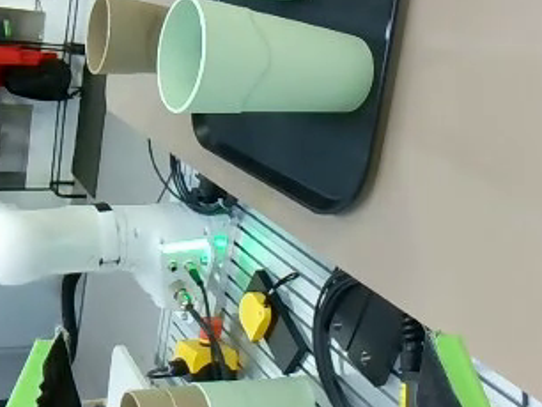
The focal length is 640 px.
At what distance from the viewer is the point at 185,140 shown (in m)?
0.84

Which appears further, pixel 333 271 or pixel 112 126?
pixel 112 126

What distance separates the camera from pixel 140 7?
626 millimetres

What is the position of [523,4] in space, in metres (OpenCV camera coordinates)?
(0.167, -0.129, 0.384)

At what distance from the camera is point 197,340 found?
39.74 inches

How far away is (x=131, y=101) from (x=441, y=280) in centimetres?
70.6

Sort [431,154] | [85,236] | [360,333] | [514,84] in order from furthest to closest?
[85,236] → [360,333] → [431,154] → [514,84]

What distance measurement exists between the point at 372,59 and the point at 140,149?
9.587ft

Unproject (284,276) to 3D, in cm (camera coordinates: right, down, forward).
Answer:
(1.9, 10.1, 87.1)

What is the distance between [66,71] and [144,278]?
326.6 cm

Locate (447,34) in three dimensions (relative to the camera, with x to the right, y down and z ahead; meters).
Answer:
(0.130, -0.122, 0.445)

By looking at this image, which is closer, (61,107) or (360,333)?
(360,333)

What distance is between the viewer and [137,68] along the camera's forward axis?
25.69 inches

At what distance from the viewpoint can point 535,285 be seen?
15.08 inches

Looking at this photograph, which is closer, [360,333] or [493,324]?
[493,324]

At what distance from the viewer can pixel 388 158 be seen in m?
0.50

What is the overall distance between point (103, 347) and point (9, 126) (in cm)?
161.9

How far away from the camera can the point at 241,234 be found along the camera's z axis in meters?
1.01

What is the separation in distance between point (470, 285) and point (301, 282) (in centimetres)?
44.4

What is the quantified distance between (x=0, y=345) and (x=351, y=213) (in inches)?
165.40

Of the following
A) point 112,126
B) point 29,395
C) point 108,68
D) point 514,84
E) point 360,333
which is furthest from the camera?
point 112,126

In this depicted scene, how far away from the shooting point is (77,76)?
4136mm

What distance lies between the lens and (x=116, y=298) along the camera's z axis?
12.200 feet
